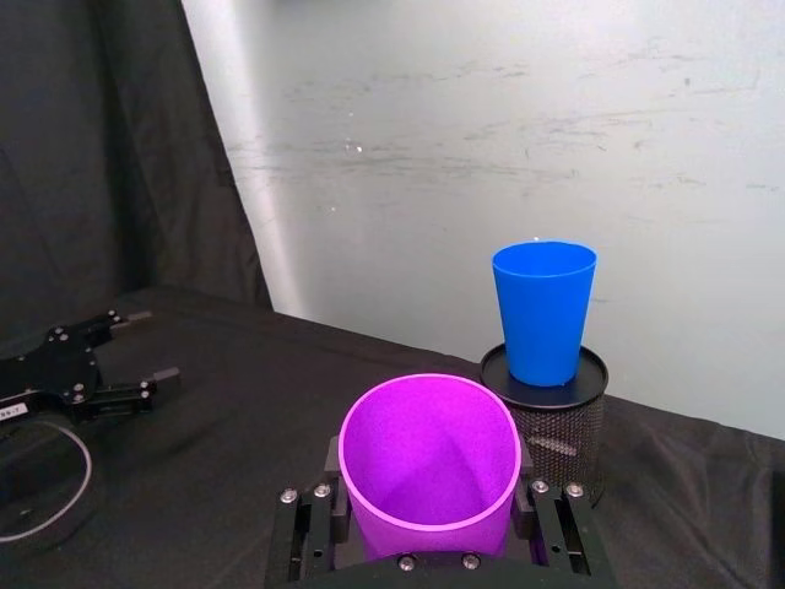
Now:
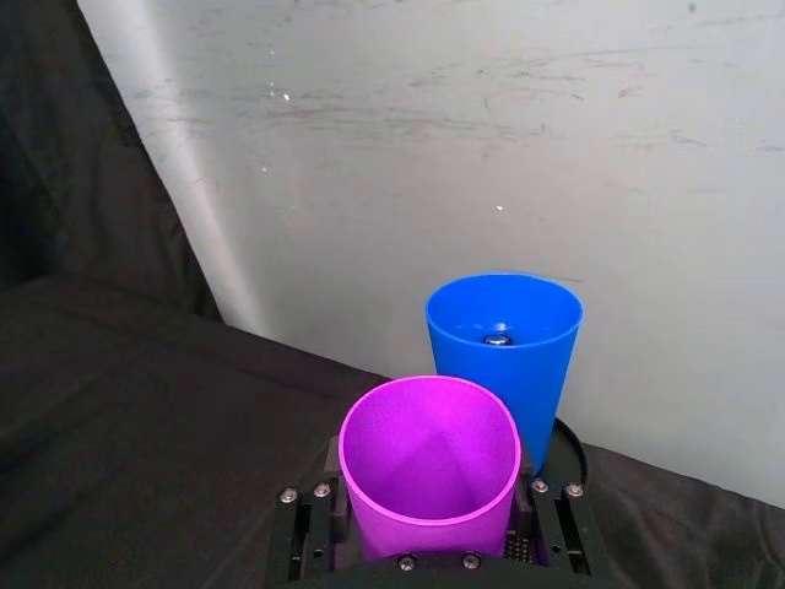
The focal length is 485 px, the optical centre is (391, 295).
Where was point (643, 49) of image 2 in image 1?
[651, 111]
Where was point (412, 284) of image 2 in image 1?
[457, 308]
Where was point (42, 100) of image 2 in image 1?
[165, 147]
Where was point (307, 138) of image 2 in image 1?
[373, 182]
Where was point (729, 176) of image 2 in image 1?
[726, 208]
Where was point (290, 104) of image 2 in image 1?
[361, 155]
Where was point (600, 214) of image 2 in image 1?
[621, 242]
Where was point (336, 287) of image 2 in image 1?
[388, 313]
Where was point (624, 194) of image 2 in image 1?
[641, 225]
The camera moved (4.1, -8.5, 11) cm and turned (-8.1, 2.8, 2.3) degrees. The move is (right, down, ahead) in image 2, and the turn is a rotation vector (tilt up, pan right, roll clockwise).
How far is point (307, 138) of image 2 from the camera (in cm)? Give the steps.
Match in image 1: (373, 182)
Lens distortion: small
With the camera's turn undone = (373, 182) rotated by (8.1, -2.8, -2.3) degrees = (342, 108)
Shift in x = 342 − 307 = 35 px
Pixels from centre = 342 − 391 = -49 px
Depth = (focal length × move right − pixels from centre × move ahead) / shift = (485 × 4.1 − (-49) × 11) / 35 = (1988.5 − (-539)) / 35 = 2527.5 / 35 = 72.2 cm
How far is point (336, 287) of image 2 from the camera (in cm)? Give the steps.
Match in image 1: (388, 313)
Lens distortion: small
With the camera's turn undone = (388, 313) rotated by (8.1, -2.8, -2.3) degrees = (364, 245)
Shift in y = 245 − 287 = -42 px
Pixels from centre = 245 − 295 = -50 px
Depth = (focal length × move down − pixels from centre × move ahead) / shift = (485 × (-8.5) − (-50) × 11) / (-42) = (-4122.5 − (-550)) / (-42) = -3572.5 / (-42) = 85.1 cm
